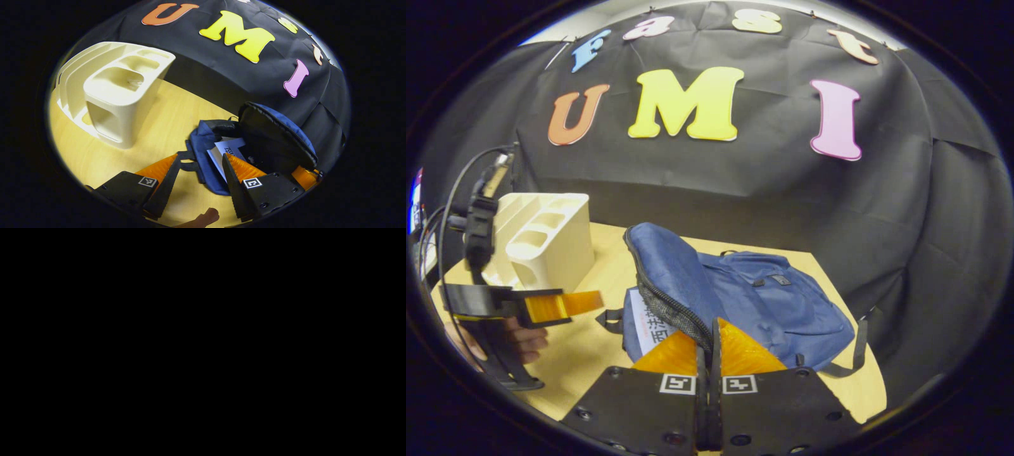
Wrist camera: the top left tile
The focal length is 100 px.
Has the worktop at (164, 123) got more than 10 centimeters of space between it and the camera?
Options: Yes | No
Yes
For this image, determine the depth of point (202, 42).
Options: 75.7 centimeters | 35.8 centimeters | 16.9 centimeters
35.8 centimeters
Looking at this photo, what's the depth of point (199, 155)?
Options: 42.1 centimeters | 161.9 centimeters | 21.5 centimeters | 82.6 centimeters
21.5 centimeters
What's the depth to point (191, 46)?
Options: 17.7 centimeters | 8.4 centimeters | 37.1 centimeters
37.1 centimeters
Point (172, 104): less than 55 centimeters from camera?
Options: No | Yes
Yes
